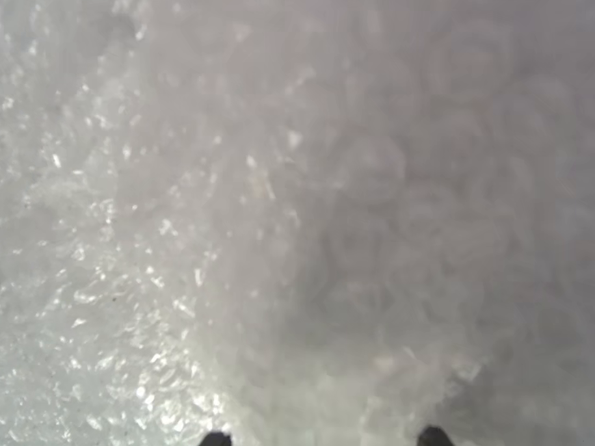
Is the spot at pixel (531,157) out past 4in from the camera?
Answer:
no
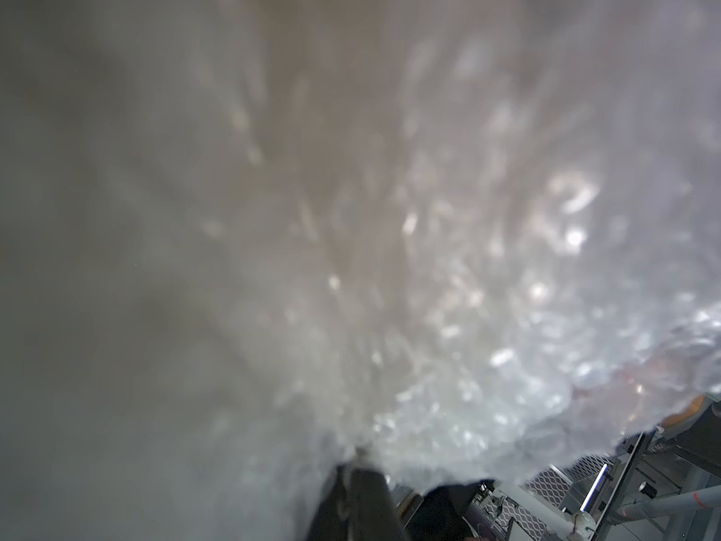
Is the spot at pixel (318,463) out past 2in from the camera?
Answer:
yes
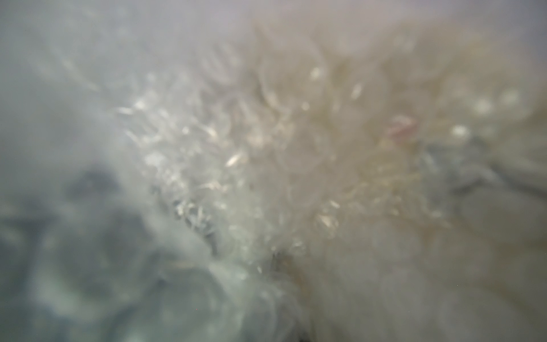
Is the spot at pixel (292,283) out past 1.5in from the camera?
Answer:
yes
